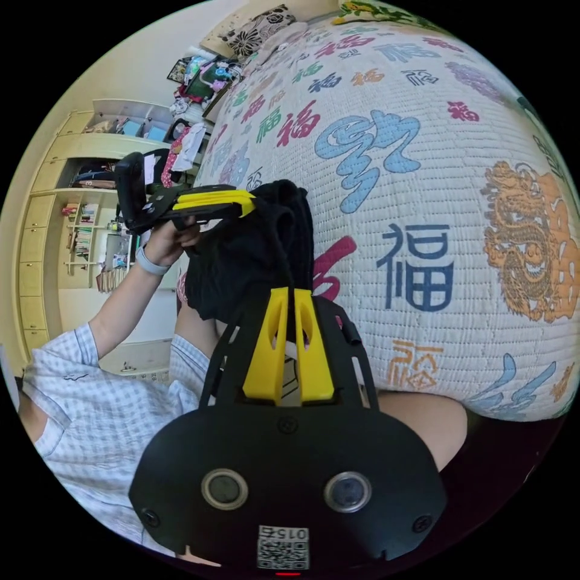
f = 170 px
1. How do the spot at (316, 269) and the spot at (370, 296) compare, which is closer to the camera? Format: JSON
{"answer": "spot at (370, 296)"}
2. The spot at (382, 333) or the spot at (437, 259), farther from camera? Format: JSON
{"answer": "spot at (382, 333)"}
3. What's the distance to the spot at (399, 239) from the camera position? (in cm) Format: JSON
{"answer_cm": 16.5}
